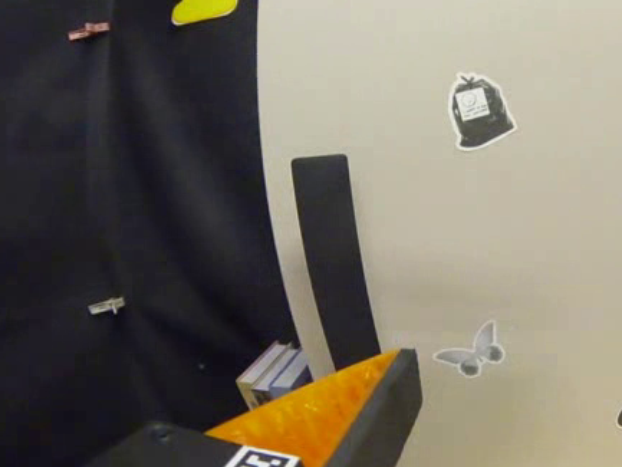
real distance the spot at 279,408 to the spot at 249,253 = 86 cm.
the spot at 170,118 depth estimate = 96 cm.
farther target (the spot at 249,253, the spot at 279,408) = The spot at 249,253.
depth at the spot at 231,155 = 94 cm.
distance camera to the spot at 226,288 = 102 cm.
straight-line distance the spot at 170,118 to the spot at 168,56 = 15 cm.
the spot at 130,239 to the spot at 226,288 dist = 26 cm.
the spot at 168,56 range from camera = 93 cm.
